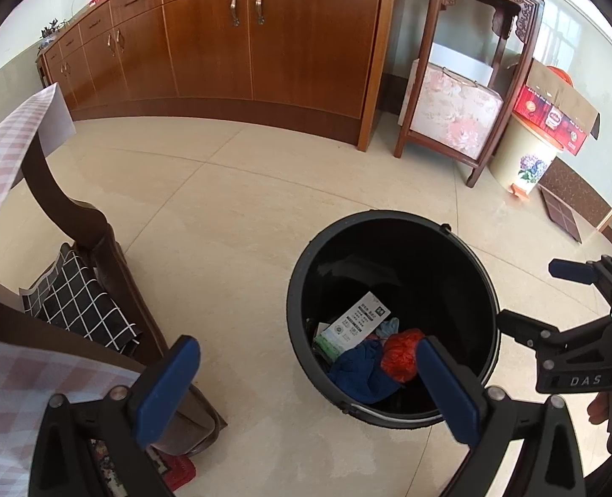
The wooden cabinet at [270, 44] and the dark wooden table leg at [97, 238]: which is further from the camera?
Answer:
The wooden cabinet sits farther back.
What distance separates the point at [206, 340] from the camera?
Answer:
438 millimeters, roughly.
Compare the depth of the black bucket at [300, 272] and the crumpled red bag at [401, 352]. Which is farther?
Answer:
The crumpled red bag is the farther one.
